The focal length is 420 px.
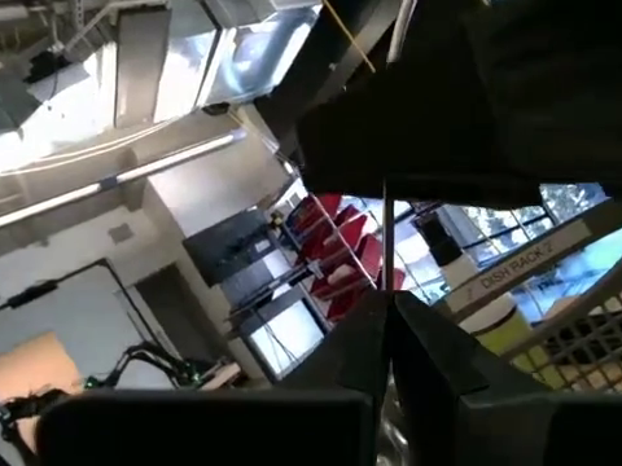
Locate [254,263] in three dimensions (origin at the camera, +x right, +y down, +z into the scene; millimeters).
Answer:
(-343, 190, 2651)

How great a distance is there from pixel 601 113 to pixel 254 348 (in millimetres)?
2773

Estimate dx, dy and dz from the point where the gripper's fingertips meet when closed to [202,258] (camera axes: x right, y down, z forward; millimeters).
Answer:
(-621, 122, 2313)

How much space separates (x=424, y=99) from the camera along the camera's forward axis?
8.5 centimetres

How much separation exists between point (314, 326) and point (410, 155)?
2901 millimetres

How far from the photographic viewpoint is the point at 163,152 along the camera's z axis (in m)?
3.702

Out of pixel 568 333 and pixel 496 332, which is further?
pixel 496 332

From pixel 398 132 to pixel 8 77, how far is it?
280.3 centimetres

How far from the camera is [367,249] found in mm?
3535

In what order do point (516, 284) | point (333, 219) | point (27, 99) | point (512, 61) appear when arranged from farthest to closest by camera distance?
point (333, 219) → point (27, 99) → point (516, 284) → point (512, 61)

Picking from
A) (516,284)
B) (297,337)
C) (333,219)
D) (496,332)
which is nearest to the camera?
(516,284)

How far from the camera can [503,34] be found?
7.9cm

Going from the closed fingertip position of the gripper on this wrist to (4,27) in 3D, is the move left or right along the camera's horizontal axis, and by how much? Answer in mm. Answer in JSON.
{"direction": "left", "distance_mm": 1452}

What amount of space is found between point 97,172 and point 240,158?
1.251 m

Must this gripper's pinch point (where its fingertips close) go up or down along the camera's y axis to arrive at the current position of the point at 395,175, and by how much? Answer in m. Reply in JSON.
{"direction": "up", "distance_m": 0.033}

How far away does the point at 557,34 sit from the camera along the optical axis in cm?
7.8

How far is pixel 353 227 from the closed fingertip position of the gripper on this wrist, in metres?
3.421

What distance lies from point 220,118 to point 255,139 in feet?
1.303

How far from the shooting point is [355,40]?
3237 millimetres

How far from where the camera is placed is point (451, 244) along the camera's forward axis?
44.3 cm

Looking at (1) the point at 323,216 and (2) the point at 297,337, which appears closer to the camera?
(2) the point at 297,337

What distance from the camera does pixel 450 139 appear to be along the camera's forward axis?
3.28 inches

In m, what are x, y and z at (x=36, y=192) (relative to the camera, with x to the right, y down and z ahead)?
(-2.005, -0.299, 3.265)

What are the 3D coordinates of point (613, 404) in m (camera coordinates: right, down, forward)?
(0.025, 0.014, 0.032)

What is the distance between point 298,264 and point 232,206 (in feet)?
4.592

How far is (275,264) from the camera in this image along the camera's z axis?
2793 mm

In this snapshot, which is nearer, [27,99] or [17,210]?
[27,99]
